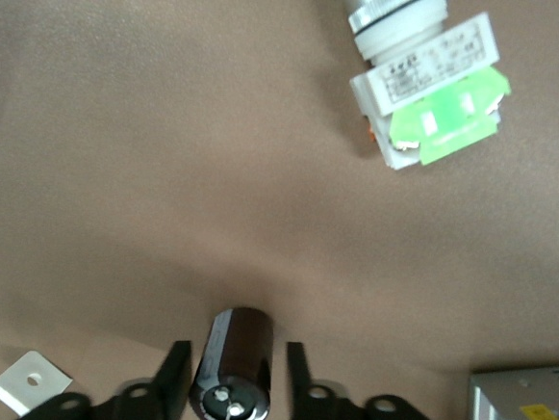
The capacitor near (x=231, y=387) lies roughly 4.1 cm from the fingertips.
